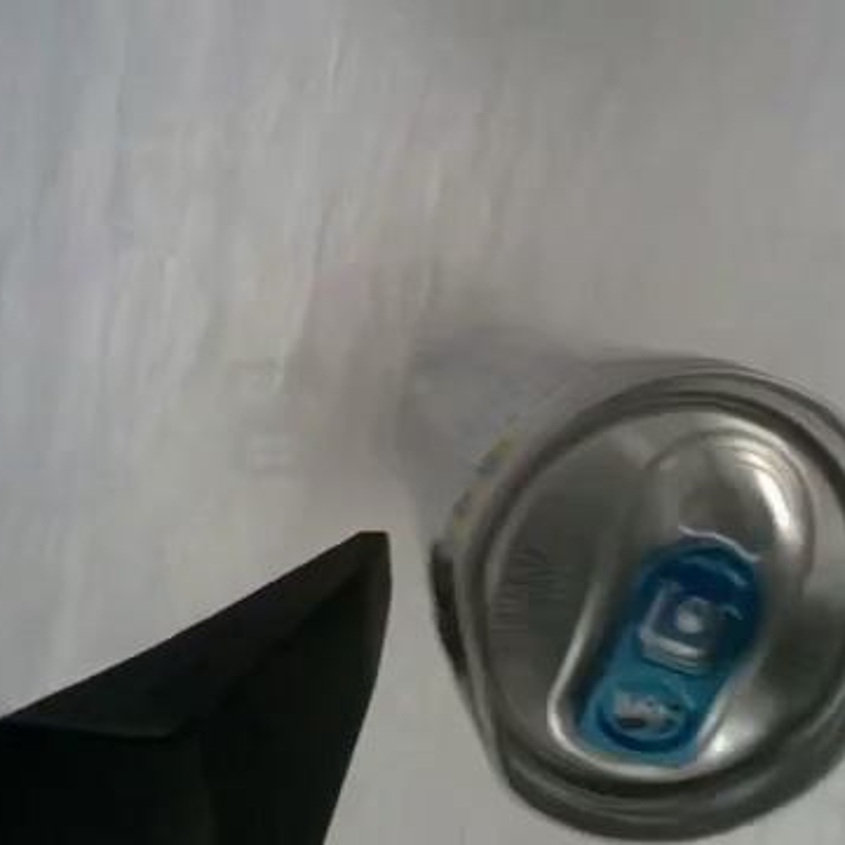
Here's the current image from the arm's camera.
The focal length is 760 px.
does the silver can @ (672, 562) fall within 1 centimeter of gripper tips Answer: No
